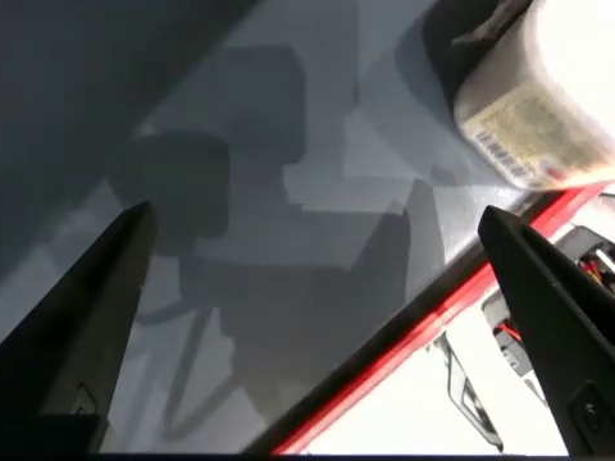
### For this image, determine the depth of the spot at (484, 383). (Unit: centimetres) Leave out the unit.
86

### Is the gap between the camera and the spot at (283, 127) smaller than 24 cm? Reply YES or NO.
YES

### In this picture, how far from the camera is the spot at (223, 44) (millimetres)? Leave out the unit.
185

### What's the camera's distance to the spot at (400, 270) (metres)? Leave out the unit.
0.18

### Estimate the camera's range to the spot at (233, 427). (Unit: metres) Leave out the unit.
0.18

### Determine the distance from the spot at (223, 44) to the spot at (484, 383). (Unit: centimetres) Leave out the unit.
87

